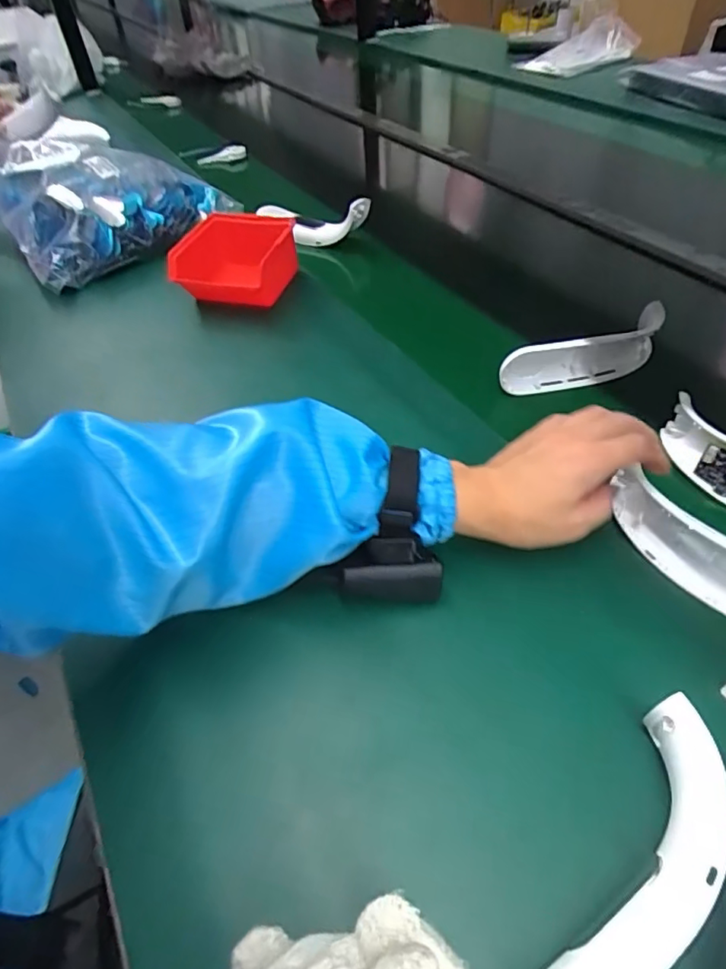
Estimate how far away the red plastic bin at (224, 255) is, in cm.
67.3
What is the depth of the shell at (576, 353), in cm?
53.5
